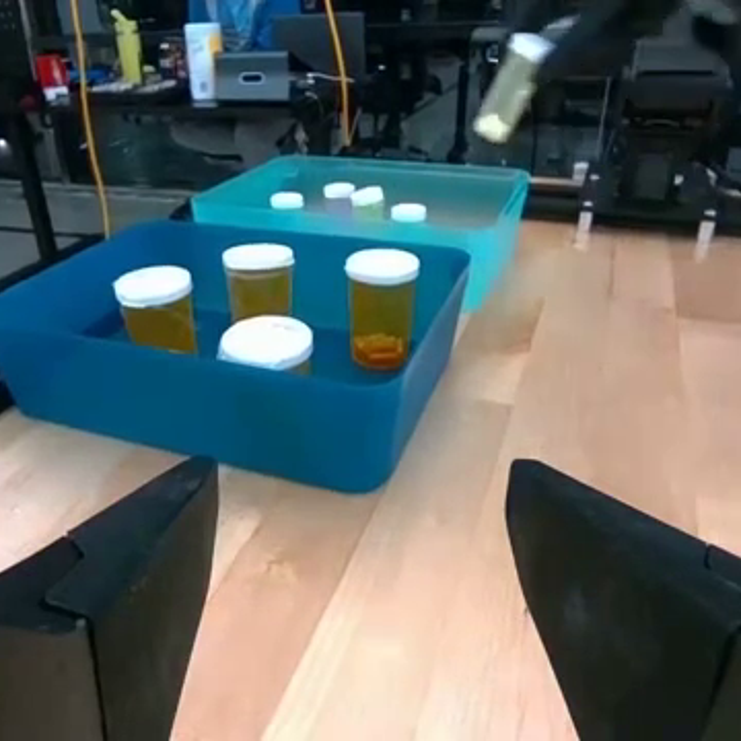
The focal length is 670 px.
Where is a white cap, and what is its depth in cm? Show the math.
Location: (151, 287)
Edge pixels: (116, 292), (190, 281)
Size in the image = sqrt((190 - 116)**2 + (292 - 281)**2) = 75 px
Physical size ~ 4.3 cm
Depth = focal length * physical size / size in the image = 670 * 4.3 / 75 = 38.4 cm
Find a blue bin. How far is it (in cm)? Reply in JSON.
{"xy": [315, 429], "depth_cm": 31.0}
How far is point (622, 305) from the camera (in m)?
0.506
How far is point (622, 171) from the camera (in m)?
0.649
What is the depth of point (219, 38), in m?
1.892
